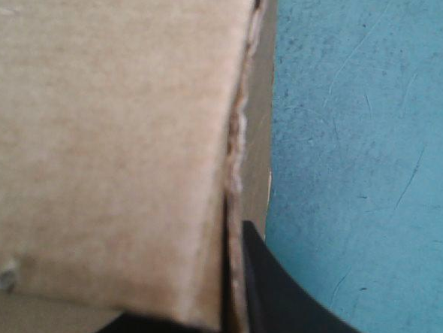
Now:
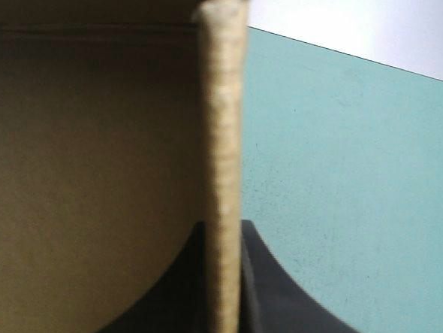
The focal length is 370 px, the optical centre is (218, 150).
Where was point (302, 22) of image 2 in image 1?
out of view
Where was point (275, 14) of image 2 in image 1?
out of view
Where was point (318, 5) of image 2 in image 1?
out of view
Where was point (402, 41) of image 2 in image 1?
out of view
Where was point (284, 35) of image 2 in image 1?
out of view
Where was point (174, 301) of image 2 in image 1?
on the gripper
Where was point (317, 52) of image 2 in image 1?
out of view
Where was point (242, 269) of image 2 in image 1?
on the gripper
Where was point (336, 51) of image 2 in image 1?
out of view
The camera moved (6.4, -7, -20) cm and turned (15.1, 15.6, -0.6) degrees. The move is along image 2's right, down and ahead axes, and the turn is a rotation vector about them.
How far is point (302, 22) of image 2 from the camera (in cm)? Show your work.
Same point in image 1: out of view, so can't triangulate
Depth ≈ 63.0 cm
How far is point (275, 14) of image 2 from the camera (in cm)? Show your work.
Same point in image 1: out of view, so can't triangulate
Depth ≈ 62.7 cm
